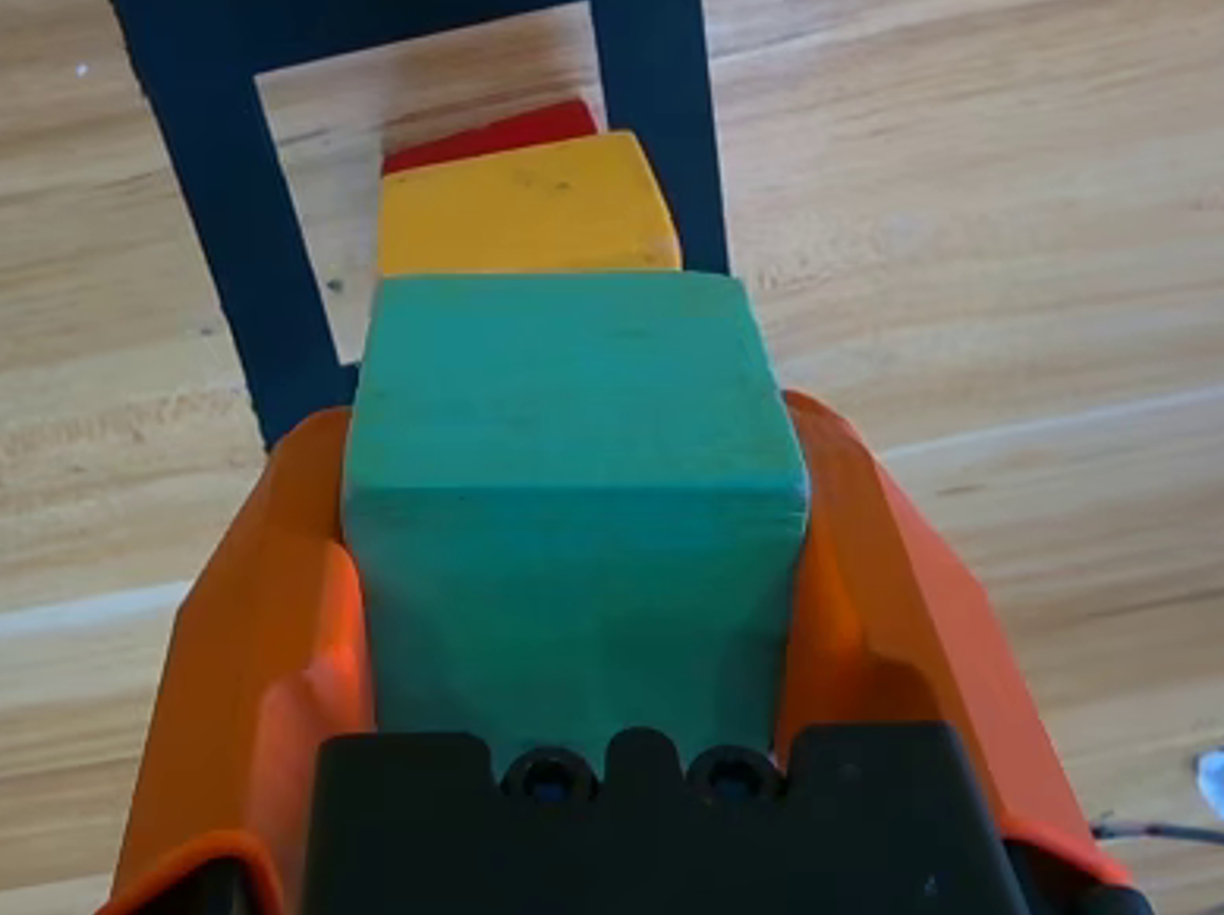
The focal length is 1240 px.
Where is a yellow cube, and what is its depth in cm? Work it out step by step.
Position in the image: (558, 209)
Edge pixels: (383, 207), (663, 200)
Size in pixels = sqrt((663 - 383)**2 + (207 - 200)**2) = 280 px
True size ~ 4.0 cm
Distance from the camera = focal length * true size / size in pixels = 1240 * 4.0 / 280 = 17.7 cm
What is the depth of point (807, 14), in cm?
22.5
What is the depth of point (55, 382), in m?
0.257
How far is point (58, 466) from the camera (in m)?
0.267
